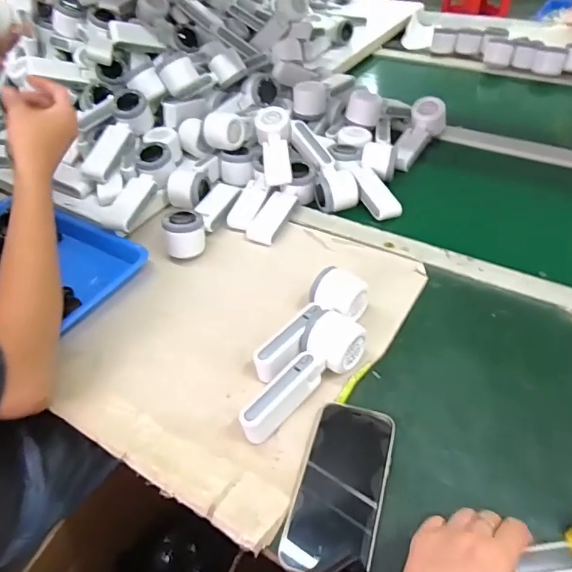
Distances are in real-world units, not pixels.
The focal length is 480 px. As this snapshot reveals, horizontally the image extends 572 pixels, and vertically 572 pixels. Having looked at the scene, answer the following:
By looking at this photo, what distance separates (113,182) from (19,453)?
1.380 feet

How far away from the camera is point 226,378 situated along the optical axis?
0.545 metres

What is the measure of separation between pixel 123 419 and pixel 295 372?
193 millimetres

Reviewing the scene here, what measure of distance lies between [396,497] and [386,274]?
291 mm

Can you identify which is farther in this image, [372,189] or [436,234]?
[436,234]

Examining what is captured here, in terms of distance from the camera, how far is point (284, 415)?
494 millimetres

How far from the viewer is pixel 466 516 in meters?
0.376

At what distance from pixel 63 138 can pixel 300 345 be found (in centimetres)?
37.6

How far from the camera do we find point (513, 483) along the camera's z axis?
44.2 centimetres

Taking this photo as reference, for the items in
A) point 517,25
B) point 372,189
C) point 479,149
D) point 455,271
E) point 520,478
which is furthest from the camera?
point 517,25

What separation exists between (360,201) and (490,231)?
34.8cm

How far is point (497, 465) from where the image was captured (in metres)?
0.458

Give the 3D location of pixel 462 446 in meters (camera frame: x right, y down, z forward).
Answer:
(0.174, 0.158, 0.476)

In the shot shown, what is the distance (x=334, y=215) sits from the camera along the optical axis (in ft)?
2.473

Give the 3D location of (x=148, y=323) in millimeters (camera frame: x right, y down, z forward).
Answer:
(-171, 46, 599)

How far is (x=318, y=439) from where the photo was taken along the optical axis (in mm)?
480

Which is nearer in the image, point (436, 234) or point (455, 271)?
point (455, 271)

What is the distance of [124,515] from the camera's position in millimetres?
913

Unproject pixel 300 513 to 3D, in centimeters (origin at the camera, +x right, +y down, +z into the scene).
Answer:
(1.3, 20.4, 43.4)

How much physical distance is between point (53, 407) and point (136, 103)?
501 millimetres

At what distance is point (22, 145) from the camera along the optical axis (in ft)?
1.774

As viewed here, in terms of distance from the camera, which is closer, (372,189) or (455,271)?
(455,271)

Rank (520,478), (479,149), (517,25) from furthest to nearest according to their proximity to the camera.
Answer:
(517,25)
(479,149)
(520,478)
